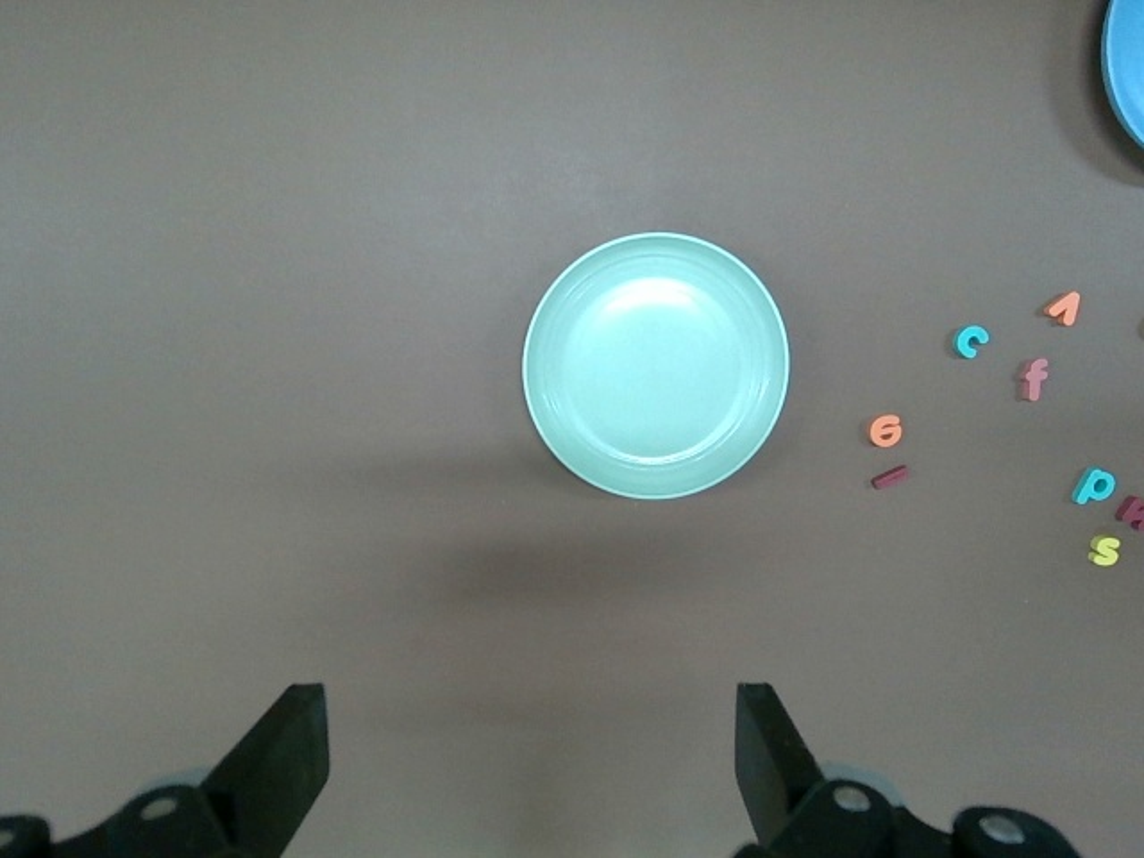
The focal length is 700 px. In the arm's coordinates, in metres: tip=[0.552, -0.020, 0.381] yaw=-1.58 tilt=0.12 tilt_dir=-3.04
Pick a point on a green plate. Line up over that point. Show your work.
Green plate: at (656, 356)
Spot straight below the gripper: (557, 419)
Gap right in the picture ≈ 0.077 m
Gap up in the picture ≈ 0.045 m
Picture right, in the arm's axes = (cos(yaw), sin(yaw)) = (cos(-1.58), sin(-1.58)) = (-0.009, -1.000)
Picture up, in the arm's axes = (-sin(yaw), cos(yaw)) = (1.000, -0.009)
Move = gap right × picture right + gap up × picture up = 0.077 × (-0.009, -1.000) + 0.045 × (1.000, -0.009) = (0.044, -0.077) m
Target = tip + move = (0.552, -0.020) + (0.044, -0.077) = (0.596, -0.097) m
Length of the move = √(0.044² + (-0.077)²) = 0.089 m
Lined up to begin with (within 0.02 m)? 0.089 ≥ 0.02, so no
